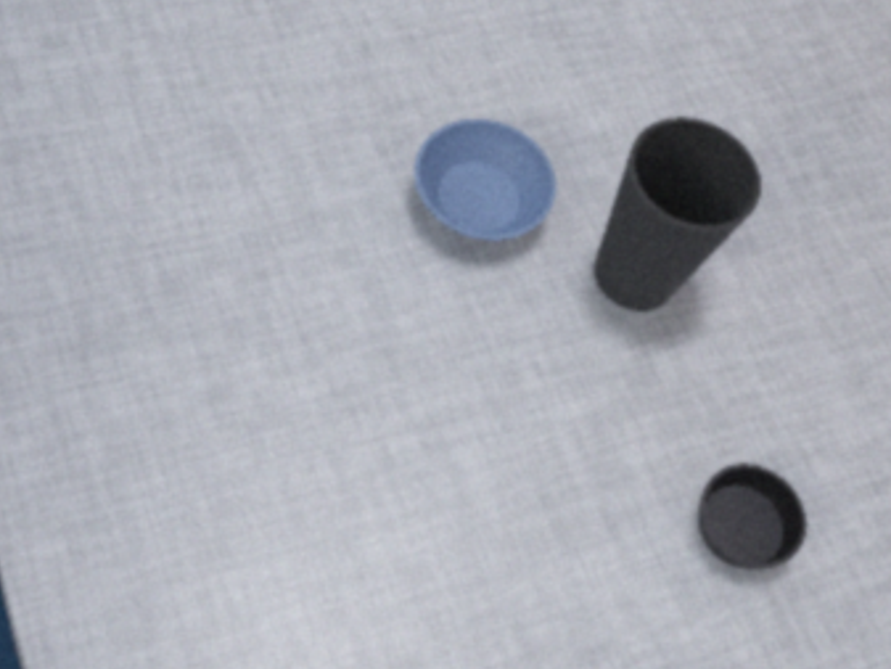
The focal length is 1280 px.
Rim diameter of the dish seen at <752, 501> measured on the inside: 53 mm
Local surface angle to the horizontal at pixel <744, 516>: 0 deg
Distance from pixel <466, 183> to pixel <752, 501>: 243 mm
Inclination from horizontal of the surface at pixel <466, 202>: 0 deg
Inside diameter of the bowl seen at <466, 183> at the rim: 77 mm
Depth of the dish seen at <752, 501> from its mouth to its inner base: 16 mm
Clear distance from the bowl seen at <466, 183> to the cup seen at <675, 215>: 32 mm
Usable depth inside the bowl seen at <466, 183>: 19 mm
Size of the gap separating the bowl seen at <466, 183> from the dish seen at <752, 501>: 168 mm
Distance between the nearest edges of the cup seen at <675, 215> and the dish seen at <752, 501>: 104 mm
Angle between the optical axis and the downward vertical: 30 deg
